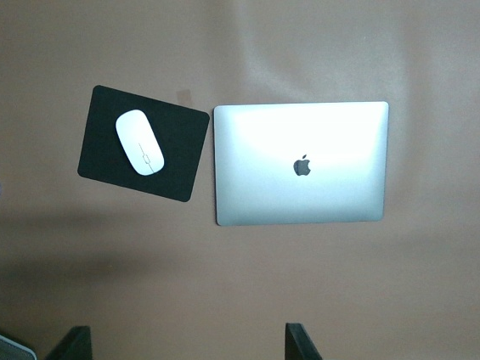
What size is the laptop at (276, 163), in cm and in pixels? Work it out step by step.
True span: about 30.3 cm
Edge pixels: (214, 165), (385, 161)
Span in pixels = sqrt((385 - 214)^2 + (165 - 161)^2) = 171 px
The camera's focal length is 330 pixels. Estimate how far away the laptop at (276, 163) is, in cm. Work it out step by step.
Depth = focal length * true span / span in pixels = 330 * 30.3 / 171 = 58.5 cm
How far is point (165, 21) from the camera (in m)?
0.545
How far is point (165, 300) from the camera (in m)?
0.629
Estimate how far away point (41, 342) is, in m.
0.640
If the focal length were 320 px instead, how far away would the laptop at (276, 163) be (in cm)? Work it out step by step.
Depth = focal length * true span / span in pixels = 320 * 30.3 / 171 = 56.7 cm
